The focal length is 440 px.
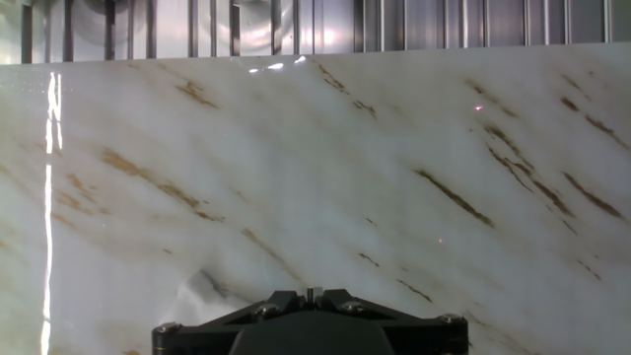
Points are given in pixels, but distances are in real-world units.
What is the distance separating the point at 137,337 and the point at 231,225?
0.136 metres

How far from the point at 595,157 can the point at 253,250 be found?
0.340 meters

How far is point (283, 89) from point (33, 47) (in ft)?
0.803

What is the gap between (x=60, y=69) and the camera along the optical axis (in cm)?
42.8

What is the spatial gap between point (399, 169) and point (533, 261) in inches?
6.10

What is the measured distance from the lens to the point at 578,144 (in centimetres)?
43.1

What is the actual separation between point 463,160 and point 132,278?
33.5cm

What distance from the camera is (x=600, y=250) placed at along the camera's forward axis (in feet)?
1.404

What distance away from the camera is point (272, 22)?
0.434 metres

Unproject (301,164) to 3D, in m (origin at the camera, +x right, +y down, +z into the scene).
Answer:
(-0.017, -0.009, 0.428)

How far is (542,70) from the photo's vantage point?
1.420ft

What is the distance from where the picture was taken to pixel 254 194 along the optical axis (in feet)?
1.401

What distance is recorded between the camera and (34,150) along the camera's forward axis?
425 millimetres

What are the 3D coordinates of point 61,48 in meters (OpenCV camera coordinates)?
(-0.247, -0.120, 0.431)

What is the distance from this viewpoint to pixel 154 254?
424 mm

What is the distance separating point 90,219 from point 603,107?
0.504 metres

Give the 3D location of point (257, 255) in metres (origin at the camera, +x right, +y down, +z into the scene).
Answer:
(-0.058, 0.079, 0.426)

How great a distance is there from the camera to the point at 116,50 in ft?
1.416
